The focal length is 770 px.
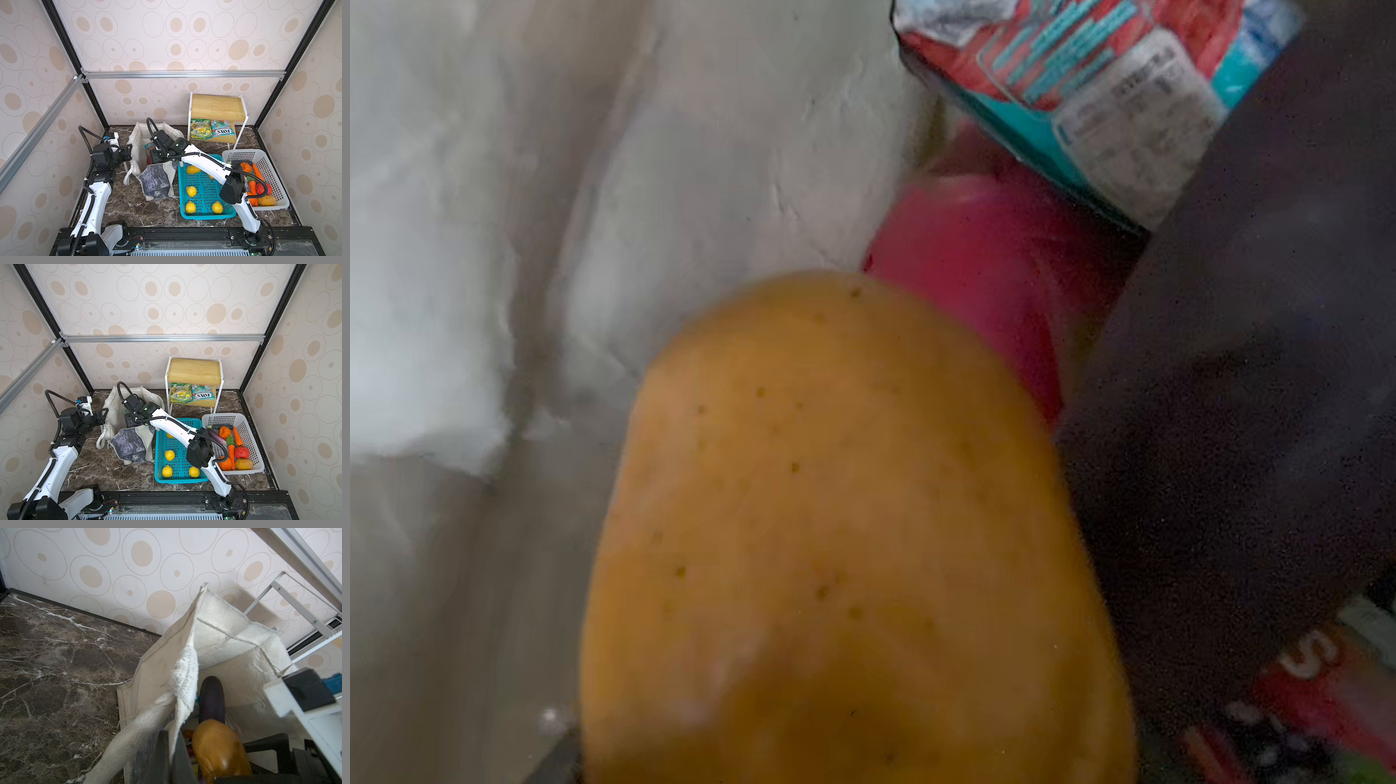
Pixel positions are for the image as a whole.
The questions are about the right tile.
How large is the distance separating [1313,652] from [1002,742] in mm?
109

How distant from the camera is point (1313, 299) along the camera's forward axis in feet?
0.29

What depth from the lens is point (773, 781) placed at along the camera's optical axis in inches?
2.67

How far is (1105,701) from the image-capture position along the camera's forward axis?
7.5 centimetres

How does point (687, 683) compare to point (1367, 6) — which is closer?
point (687, 683)

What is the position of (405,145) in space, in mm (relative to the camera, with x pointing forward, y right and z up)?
(99, -62, 31)

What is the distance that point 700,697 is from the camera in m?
0.07

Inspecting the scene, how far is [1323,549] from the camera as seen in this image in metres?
0.10

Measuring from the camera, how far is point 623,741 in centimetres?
7.4

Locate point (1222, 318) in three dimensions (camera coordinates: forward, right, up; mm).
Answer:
(96, 44, 9)

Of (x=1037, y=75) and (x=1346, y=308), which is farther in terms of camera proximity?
(x=1037, y=75)

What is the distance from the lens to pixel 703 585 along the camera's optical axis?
0.07m

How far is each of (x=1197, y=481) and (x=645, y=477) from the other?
0.221 feet

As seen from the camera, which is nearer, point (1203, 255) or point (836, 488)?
point (836, 488)

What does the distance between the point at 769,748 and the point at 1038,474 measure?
0.04 m

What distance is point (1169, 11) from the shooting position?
0.12 metres

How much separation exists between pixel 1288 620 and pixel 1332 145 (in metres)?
0.06
